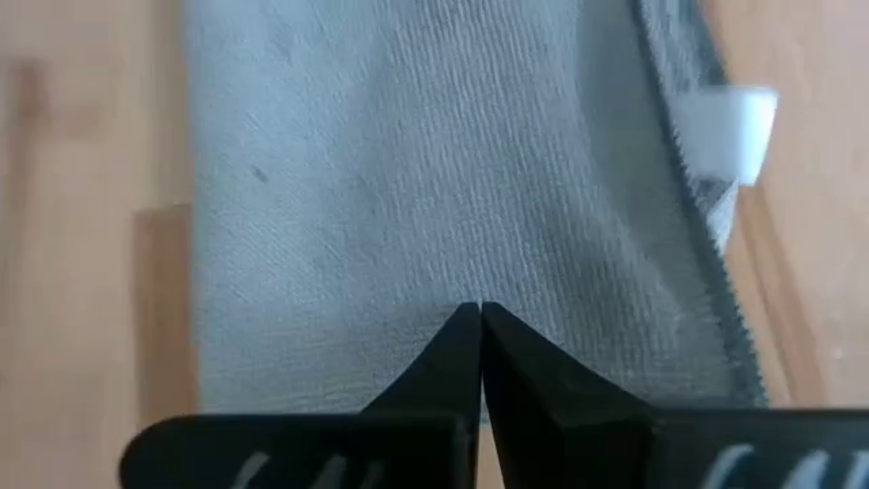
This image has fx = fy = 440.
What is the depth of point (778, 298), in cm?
11.2
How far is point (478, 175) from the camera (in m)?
0.12
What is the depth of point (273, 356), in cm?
12.3
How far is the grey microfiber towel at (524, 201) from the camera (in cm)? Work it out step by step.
Actual size: about 15.3 cm
Opposite edges: (195, 206), (730, 199)
Size in the image = sqrt((730 - 195)^2 + (206 - 199)^2) = 535 px
Distance = focal length * actual size / size in the image = 440 * 15.3 / 535 = 12.6 cm
